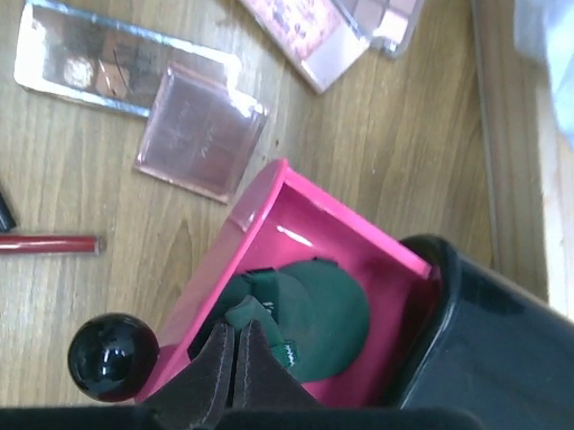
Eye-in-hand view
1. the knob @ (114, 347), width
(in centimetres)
2.8 cm.
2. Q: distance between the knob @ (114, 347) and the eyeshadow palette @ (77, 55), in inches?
8.2 in.
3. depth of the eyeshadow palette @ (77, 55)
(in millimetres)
266 mm.
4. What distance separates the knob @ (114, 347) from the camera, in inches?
5.6 in.
